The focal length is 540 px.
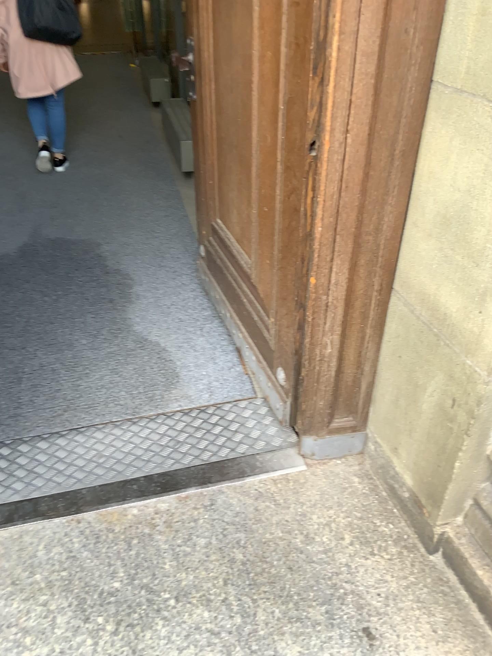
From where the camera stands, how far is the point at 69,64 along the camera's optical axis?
11.7 ft

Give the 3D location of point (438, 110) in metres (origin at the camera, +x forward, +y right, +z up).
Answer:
(1.11, 0.39, 0.44)

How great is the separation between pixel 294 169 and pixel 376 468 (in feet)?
3.09

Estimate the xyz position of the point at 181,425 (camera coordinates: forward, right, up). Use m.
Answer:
(1.94, -0.23, -0.35)

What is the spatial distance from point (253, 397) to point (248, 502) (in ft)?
1.64

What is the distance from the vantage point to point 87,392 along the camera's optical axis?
2.11 m

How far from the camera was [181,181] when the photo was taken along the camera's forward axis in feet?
12.6

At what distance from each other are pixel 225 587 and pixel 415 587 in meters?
0.50

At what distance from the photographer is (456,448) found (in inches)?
50.2

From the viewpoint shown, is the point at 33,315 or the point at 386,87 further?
the point at 33,315

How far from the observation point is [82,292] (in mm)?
2709

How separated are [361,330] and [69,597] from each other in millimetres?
1041

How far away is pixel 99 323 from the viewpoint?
8.18 ft

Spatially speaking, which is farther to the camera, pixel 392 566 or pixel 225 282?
pixel 225 282

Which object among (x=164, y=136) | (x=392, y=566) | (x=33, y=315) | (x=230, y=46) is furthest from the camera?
(x=164, y=136)

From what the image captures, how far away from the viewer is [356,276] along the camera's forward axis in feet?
4.61

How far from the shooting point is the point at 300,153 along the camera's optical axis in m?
1.33

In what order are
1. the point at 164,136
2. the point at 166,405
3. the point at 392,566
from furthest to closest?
the point at 164,136
the point at 166,405
the point at 392,566

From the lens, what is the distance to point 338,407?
1.66 metres

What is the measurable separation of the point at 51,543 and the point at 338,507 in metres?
0.83

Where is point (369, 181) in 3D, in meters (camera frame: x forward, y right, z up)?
(1.25, 0.28, 0.33)

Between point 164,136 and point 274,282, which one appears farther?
point 164,136

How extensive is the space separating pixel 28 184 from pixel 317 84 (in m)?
3.25
